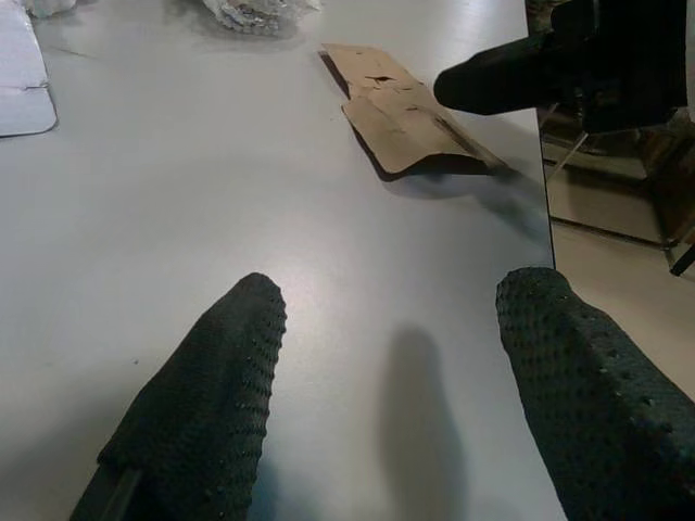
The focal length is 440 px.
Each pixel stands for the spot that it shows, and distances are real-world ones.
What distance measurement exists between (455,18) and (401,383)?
349 millimetres

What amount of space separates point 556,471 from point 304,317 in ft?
0.277

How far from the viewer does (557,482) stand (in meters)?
0.074

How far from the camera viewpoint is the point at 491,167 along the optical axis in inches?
8.46

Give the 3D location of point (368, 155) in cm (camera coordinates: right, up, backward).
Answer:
(1.0, 5.1, -20.9)

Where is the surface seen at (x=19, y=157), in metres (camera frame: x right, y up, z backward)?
(-0.133, 0.043, -0.179)

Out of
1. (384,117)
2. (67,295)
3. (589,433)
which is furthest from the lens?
(384,117)

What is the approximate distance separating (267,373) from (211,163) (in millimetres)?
127

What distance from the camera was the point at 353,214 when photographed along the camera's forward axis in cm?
17.8

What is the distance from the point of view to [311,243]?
0.537 feet

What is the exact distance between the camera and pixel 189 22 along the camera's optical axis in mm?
296

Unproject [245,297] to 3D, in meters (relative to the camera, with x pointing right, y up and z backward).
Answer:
(-0.020, -0.007, -0.086)

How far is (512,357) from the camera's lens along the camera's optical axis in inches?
3.75

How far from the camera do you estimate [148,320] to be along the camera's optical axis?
0.433ft

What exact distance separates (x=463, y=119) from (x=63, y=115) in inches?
7.86

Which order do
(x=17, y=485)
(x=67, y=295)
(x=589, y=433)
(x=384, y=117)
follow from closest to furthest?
(x=589, y=433), (x=17, y=485), (x=67, y=295), (x=384, y=117)

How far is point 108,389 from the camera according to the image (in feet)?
0.381

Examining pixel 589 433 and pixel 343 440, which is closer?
pixel 589 433

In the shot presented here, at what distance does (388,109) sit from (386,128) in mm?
24

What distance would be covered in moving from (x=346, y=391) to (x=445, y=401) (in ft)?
0.093

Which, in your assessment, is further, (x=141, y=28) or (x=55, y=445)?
(x=141, y=28)

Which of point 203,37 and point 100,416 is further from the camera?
point 203,37

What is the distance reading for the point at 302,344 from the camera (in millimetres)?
133
